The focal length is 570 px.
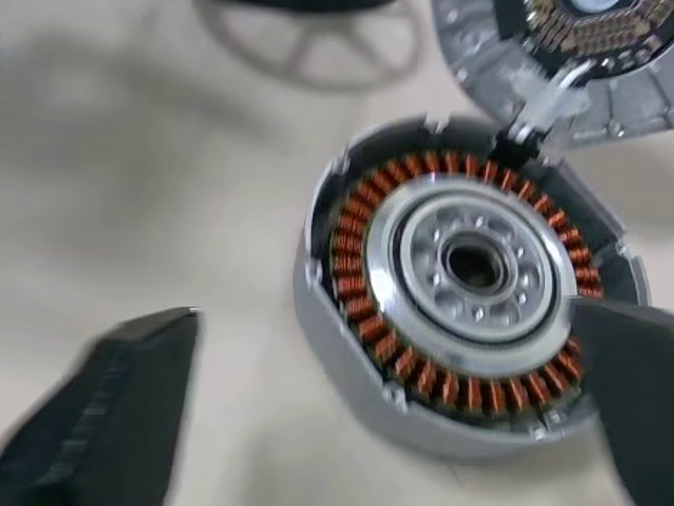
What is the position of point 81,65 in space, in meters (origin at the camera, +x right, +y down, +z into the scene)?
(-0.089, -0.065, 0.192)

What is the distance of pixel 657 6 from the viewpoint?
6.46 inches

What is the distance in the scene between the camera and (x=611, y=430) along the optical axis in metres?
0.089

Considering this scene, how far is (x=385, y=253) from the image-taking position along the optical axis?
0.151 m

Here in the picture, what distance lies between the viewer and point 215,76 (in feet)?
0.663

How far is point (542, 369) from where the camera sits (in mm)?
146

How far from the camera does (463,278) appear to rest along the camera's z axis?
156 mm

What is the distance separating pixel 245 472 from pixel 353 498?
0.028 m

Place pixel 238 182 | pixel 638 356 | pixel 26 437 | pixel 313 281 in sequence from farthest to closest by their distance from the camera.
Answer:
pixel 238 182
pixel 313 281
pixel 638 356
pixel 26 437

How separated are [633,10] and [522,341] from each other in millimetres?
102

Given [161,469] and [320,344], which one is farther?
[320,344]

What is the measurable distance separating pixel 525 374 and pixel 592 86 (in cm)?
8.8

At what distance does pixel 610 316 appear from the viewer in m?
0.090

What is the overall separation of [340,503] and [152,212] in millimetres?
99

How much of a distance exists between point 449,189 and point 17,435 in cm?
13.1

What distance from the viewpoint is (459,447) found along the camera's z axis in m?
0.143

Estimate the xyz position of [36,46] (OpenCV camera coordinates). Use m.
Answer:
(-0.105, -0.072, 0.192)

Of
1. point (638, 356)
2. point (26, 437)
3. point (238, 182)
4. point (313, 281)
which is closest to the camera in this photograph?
point (26, 437)

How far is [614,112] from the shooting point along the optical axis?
0.168 metres

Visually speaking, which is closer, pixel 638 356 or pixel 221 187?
pixel 638 356

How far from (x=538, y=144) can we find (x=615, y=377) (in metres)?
0.101

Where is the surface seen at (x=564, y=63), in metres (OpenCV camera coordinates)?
(0.068, -0.057, 0.171)

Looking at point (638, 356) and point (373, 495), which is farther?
point (373, 495)
